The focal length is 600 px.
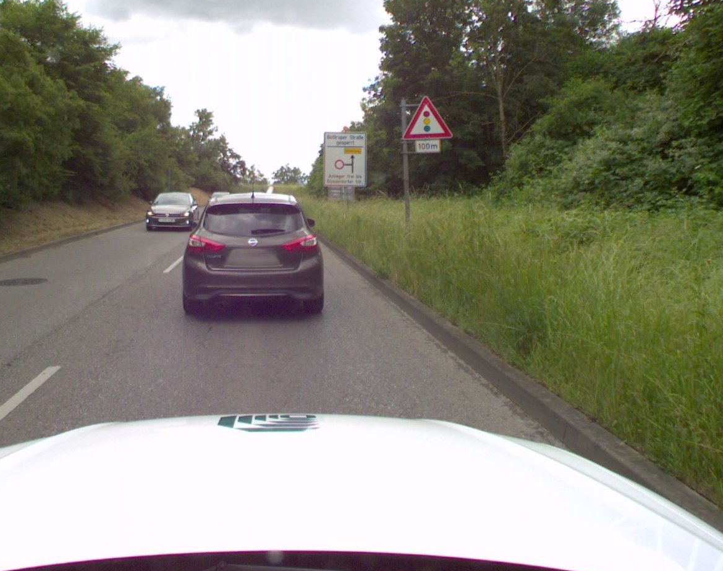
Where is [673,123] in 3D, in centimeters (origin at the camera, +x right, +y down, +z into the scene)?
(706, -378, 1492)

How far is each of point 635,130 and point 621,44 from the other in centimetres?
2197

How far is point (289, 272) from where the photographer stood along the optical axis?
7.02m

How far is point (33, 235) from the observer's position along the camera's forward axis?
16739 millimetres

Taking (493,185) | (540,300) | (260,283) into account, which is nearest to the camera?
(540,300)

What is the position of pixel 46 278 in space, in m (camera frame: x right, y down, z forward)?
(-5.52, -0.07, 9.83)

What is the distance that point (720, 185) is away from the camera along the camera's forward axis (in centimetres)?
1351

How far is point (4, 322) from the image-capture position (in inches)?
256

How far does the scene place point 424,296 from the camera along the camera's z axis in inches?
309

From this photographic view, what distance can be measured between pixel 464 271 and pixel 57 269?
8002 millimetres

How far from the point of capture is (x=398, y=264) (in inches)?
361

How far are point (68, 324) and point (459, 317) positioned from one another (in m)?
4.36

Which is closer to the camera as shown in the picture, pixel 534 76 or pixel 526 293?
pixel 526 293

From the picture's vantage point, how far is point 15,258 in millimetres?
12255

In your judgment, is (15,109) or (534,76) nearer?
(15,109)

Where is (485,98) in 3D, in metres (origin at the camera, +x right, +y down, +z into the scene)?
(6.16, -9.55, 31.31)

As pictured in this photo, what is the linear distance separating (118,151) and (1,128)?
13.7 m

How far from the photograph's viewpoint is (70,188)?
24.7m

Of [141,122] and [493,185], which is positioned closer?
[493,185]

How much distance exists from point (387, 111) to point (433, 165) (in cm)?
359

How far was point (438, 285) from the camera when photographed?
7320mm

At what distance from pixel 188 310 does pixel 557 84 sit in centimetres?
2612

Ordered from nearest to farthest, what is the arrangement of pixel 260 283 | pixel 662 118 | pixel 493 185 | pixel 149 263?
pixel 260 283
pixel 149 263
pixel 662 118
pixel 493 185
